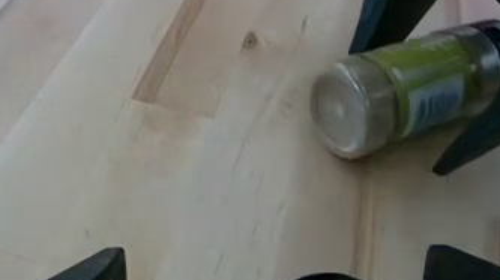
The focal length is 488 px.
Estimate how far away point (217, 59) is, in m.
0.269
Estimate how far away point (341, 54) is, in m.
0.283
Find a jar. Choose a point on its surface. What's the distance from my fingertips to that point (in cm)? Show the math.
Where the fingertips would meet: pixel (277, 266), depth ≈ 11.0 cm
Jar: pixel (407, 109), depth ≈ 20.8 cm
Ahead = object depth − fingertip depth = 20.8 − 11.0 = 9.8 cm
Right of the fingertips ≈ 6.5 cm
Down from the fingertips ≈ -5.0 cm
Distance = √(ahead² + right² + down²) = √(9.8² + 6.5² + (-5.0)²) = 12.8 cm
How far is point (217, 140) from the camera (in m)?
0.233
